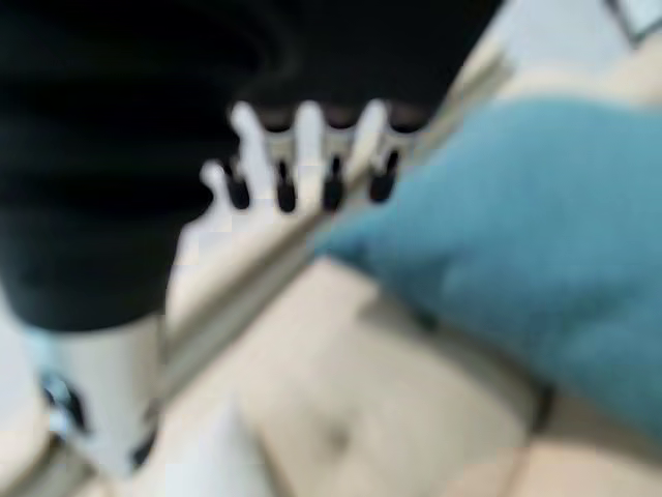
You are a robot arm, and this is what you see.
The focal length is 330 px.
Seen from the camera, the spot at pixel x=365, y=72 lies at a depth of 7.4 centimeters.
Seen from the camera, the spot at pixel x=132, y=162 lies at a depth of 5.5 centimeters.
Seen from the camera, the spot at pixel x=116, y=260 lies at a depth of 6.7 centimeters.
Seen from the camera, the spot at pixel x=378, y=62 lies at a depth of 7.2 centimeters.
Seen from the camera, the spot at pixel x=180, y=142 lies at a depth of 5.7 centimeters.
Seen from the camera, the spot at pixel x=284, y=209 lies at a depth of 15.1 centimeters.
